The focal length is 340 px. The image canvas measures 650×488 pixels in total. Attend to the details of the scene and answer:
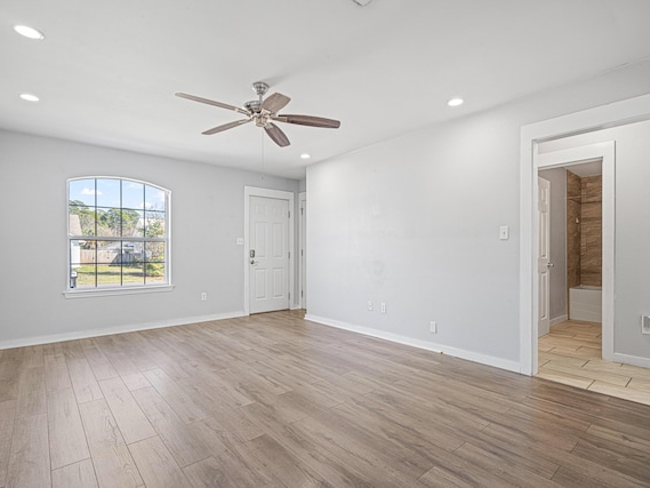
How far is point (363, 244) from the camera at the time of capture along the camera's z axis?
4.75 metres

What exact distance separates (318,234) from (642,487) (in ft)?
14.7

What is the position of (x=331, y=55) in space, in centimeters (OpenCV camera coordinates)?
(5, -134, 244)

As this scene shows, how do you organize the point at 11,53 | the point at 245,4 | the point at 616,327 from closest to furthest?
1. the point at 245,4
2. the point at 11,53
3. the point at 616,327

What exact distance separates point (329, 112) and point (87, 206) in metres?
3.58

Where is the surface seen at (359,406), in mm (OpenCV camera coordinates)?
(258, 1211, 2556)

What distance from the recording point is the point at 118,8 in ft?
6.46

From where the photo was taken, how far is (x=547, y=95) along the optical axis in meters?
2.97

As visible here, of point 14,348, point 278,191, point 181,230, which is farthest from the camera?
point 278,191

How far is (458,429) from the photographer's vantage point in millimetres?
2199

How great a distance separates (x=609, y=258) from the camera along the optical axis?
349 centimetres

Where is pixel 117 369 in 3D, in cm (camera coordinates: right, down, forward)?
(-201, 122, 337)

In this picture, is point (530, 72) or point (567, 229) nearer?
point (530, 72)

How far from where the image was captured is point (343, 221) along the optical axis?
201 inches

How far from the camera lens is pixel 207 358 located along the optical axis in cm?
370

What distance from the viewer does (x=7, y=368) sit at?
3.40 metres

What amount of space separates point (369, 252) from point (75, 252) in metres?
3.91

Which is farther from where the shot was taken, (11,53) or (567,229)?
(567,229)

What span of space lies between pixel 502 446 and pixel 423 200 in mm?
2620

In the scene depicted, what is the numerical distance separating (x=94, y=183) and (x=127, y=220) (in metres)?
0.62

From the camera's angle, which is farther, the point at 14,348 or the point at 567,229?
the point at 567,229

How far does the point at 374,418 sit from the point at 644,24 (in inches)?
120

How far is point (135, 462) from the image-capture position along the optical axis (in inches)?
74.9
